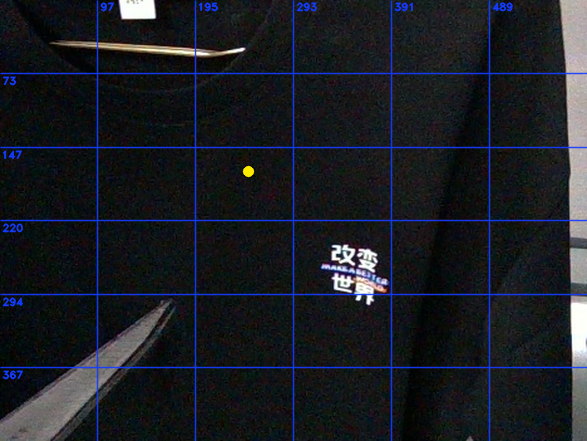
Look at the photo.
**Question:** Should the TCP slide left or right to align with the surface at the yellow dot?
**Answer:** I'd say left.

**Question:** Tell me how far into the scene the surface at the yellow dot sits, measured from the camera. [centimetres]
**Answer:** 27.6 cm from the camera.

